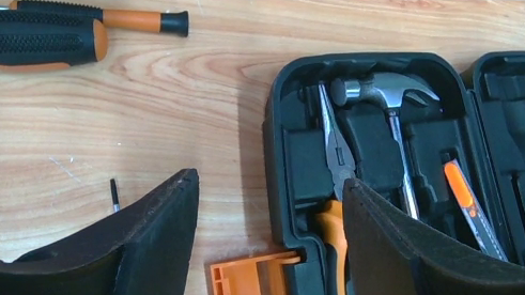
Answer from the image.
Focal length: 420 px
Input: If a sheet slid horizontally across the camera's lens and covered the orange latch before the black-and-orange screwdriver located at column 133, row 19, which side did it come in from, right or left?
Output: right
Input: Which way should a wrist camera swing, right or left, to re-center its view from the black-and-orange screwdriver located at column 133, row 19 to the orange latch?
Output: right
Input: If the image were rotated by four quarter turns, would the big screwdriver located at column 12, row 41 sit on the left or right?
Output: left
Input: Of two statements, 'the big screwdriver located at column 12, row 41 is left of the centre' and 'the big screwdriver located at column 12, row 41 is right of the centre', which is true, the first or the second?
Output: the first
